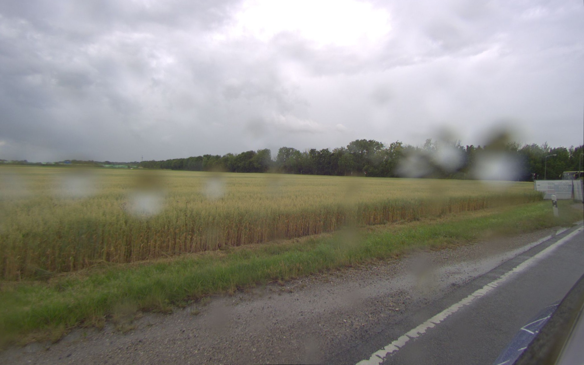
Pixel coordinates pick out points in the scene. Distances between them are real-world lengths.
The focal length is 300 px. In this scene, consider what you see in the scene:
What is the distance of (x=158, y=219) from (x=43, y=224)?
82.2 inches

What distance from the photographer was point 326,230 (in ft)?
31.9

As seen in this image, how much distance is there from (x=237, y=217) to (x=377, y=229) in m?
4.56

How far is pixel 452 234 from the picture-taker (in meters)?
7.55

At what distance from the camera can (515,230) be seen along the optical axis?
8647 millimetres

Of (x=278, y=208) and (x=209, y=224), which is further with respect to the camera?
(x=278, y=208)

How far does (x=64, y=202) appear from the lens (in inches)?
312

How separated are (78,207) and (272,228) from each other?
15.2ft

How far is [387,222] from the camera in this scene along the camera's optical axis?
11.6m

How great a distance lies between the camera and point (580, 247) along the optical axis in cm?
669

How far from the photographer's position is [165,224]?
6.80 meters

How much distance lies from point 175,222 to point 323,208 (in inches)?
186

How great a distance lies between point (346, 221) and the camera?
10.5m

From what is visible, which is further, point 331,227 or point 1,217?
point 331,227

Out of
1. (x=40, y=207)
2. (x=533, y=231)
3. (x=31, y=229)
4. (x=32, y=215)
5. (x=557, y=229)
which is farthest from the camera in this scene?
(x=557, y=229)

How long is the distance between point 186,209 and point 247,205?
1.85m

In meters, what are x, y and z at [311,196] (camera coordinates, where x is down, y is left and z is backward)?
(0.68, -0.94, -11.91)

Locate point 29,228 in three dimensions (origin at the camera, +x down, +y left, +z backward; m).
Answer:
(0.84, 4.57, -5.32)

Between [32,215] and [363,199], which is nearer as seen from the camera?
[32,215]

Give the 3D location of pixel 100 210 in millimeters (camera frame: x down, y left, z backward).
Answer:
(689, 4251, -6845)

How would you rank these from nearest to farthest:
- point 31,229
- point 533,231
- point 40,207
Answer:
point 31,229 → point 40,207 → point 533,231

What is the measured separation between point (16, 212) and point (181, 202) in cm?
344

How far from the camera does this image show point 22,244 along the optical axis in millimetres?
5020
